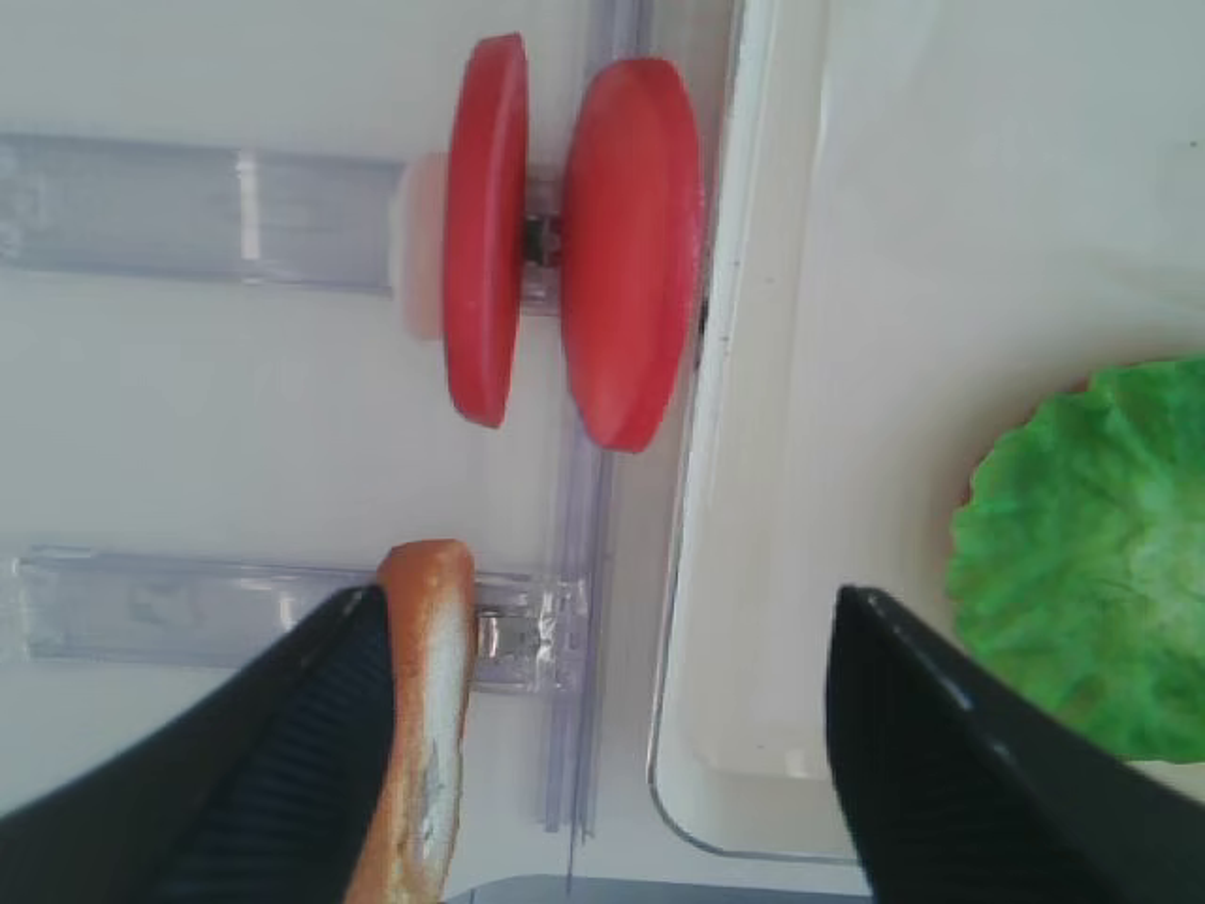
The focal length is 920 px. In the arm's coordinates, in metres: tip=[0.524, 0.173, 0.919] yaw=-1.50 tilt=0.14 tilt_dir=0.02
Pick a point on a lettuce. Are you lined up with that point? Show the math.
Lettuce: pixel (1077, 565)
Spot straight below the gripper: (604, 461)
Error right in the picture ≈ 0.126 m
Error up in the picture ≈ -0.044 m
Picture right, in the arm's axes = (cos(yaw), sin(yaw)) = (cos(-1.50), sin(-1.50)) = (0.071, -0.997)
Picture up, in the arm's axes = (-sin(yaw), cos(yaw)) = (0.997, 0.071)
Move = error right × picture right + error up × picture up = 0.126 × (0.071, -0.997) + (-0.044) × (0.997, 0.071) = (-0.035, -0.129) m
New position = tip + move = (0.524, 0.173) + (-0.035, -0.129) = (0.489, 0.044) m
Length of the move = √((-0.035)² + (-0.129)²) = 0.134 m
Lined up (within 0.02 m)? 0.134 ≥ 0.02, so no
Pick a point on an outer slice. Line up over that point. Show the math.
Outer slice: pixel (633, 183)
Spot straight below the gripper: (604, 461)
Error right in the picture ≈ 0.005 m
Error up in the picture ≈ 0.057 m
Picture right, in the arm's axes = (cos(yaw), sin(yaw)) = (cos(-1.50), sin(-1.50)) = (0.071, -0.997)
Picture up, in the arm's axes = (-sin(yaw), cos(yaw)) = (0.997, 0.071)
Move = error right × picture right + error up × picture up = 0.005 × (0.071, -0.997) + 0.057 × (0.997, 0.071) = (0.057, -0.001) m
New position = tip + move = (0.524, 0.173) + (0.057, -0.001) = (0.581, 0.172) m
Length of the move = √(0.057² + (-0.001)²) = 0.057 m
Already lined up (within 0.02 m)? 0.057 ≥ 0.02, so no
